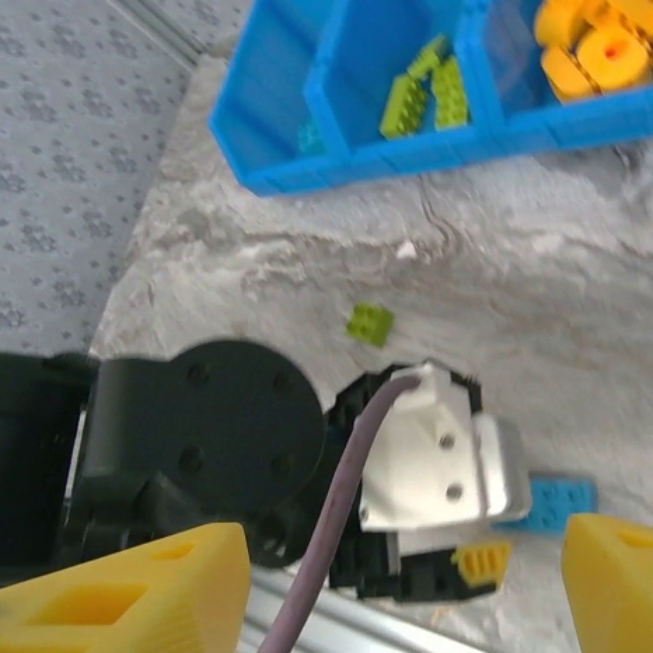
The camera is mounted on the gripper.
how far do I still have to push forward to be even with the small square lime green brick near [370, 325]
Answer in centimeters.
Looks like 35.9 centimeters.
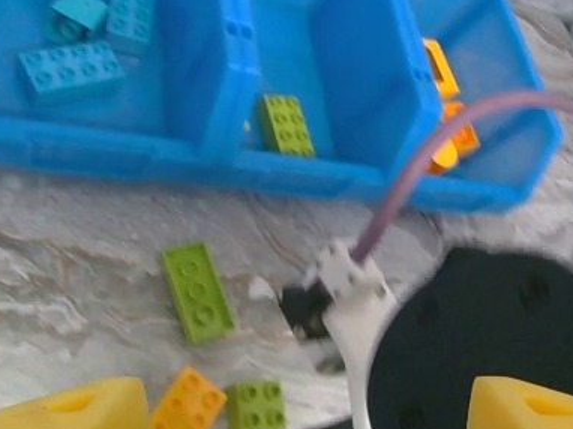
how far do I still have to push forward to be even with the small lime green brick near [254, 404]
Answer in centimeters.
Looks like 20.1 centimeters.
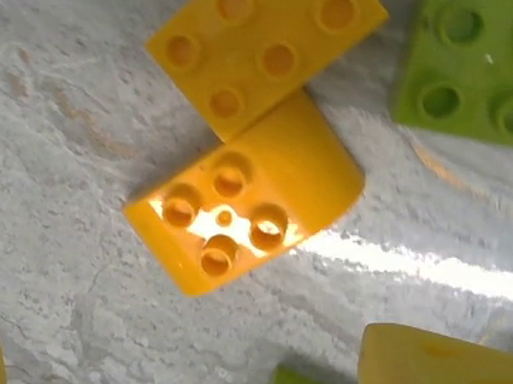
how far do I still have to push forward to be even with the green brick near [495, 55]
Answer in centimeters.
Looks like 4.2 centimeters.
